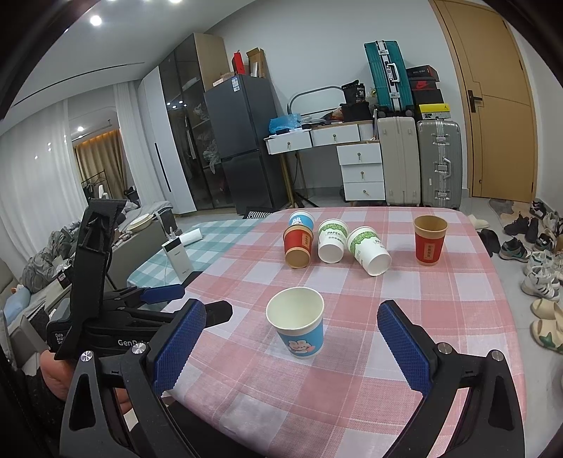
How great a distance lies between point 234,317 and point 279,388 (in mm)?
177

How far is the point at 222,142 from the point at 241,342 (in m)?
2.163

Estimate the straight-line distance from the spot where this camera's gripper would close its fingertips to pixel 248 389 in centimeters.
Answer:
21.3

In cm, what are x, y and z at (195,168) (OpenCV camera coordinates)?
(-124.9, -97.8, 251.1)

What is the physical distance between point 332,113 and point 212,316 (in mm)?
1989

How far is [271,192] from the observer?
6.948 feet

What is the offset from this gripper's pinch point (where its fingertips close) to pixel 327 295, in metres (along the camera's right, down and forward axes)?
(0.066, 0.058, 0.259)

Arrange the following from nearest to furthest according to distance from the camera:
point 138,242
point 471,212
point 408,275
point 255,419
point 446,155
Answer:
point 255,419
point 408,275
point 138,242
point 446,155
point 471,212

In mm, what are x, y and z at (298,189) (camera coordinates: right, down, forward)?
(92, -636, 2460)

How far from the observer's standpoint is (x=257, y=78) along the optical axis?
1724 millimetres

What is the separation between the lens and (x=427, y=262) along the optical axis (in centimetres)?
37.6

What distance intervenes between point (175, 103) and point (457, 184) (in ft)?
10.478

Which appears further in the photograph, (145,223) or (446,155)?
(446,155)

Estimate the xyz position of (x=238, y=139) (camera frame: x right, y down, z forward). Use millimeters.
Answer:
(-510, -1025, 1907)

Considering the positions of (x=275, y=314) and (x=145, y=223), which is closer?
(x=275, y=314)

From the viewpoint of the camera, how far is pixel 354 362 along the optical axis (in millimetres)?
255

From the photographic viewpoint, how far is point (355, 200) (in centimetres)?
185.0

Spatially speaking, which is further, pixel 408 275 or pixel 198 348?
pixel 408 275

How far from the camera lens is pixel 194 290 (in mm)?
489

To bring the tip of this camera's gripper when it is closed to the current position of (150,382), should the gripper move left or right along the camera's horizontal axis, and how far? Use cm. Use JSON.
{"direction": "left", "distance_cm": 4.9}

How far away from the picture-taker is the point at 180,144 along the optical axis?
2379 mm

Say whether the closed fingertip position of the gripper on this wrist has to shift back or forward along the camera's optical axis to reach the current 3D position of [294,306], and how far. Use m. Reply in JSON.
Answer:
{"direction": "forward", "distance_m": 0.166}

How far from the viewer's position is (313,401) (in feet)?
0.713

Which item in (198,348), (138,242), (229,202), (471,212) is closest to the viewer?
(198,348)

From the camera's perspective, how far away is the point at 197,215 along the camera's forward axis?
2849mm

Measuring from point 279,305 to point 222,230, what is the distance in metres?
0.867

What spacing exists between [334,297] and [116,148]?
17.245ft
